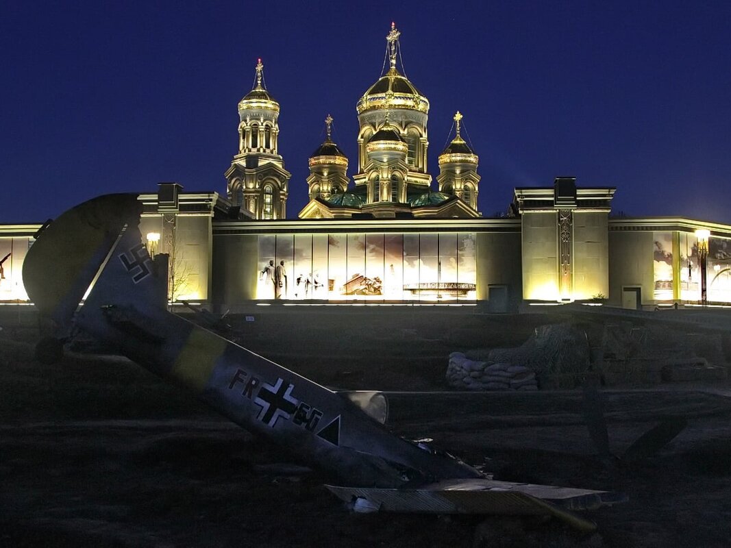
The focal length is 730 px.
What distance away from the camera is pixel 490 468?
12.1 metres

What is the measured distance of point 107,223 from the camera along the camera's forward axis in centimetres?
1053

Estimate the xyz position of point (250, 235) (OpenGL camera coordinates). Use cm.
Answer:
(-899, 302, -5718)

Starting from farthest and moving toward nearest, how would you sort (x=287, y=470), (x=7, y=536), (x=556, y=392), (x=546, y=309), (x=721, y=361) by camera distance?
1. (x=546, y=309)
2. (x=721, y=361)
3. (x=556, y=392)
4. (x=287, y=470)
5. (x=7, y=536)

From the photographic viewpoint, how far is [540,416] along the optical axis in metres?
18.5

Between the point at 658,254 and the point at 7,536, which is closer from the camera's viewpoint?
the point at 7,536

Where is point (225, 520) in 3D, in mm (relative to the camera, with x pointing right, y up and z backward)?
(-1827, -3205, -9528)

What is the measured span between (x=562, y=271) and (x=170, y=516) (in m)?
47.8

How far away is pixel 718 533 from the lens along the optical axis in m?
8.91

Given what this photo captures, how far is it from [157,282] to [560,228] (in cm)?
4708

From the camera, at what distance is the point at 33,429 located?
15.9 m

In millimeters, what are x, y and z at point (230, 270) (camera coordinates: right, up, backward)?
(-10546, 241, -57212)

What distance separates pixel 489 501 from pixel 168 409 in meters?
13.8

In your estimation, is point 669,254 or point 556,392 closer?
point 556,392

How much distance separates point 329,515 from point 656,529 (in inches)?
162

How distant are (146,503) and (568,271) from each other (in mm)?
47592

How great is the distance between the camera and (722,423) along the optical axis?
1629 cm

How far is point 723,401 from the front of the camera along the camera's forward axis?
63.6 feet

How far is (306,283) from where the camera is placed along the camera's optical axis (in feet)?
186

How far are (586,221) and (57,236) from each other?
4879 cm

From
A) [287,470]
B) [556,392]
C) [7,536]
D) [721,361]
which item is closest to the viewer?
[7,536]

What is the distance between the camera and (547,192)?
54.5 m

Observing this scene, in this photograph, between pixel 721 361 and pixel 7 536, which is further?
pixel 721 361
